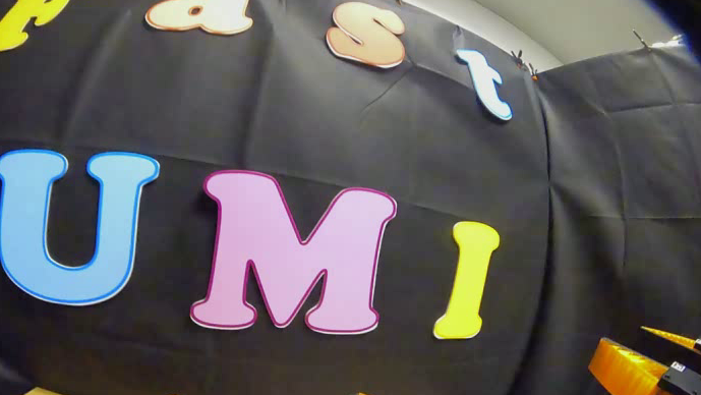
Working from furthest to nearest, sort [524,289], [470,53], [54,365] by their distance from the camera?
[470,53], [524,289], [54,365]

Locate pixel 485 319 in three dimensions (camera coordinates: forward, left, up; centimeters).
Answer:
(73.5, -36.0, -32.3)

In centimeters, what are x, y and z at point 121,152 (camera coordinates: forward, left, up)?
(46.4, 38.1, 10.6)

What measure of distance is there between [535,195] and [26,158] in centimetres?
126.5

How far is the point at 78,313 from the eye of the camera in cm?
40.0

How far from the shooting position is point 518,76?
114.7 centimetres

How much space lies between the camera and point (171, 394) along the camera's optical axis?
0.476 m

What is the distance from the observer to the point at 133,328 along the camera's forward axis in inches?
17.33

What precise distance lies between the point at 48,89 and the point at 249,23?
470mm

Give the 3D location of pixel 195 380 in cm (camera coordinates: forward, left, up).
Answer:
(48.7, 28.4, -39.3)

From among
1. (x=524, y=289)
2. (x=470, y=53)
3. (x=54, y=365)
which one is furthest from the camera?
(x=470, y=53)

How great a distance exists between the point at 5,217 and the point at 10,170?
101 mm

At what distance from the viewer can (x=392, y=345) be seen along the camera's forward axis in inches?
24.71

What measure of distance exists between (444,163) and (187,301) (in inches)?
25.21

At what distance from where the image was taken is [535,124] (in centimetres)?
106.2

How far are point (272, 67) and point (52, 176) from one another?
0.492 meters

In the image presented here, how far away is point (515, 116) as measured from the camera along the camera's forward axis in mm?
999

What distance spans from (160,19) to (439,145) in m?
0.729

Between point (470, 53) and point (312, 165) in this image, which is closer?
point (312, 165)

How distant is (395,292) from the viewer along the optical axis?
631 millimetres

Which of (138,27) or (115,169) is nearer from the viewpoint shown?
(115,169)

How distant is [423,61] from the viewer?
864mm
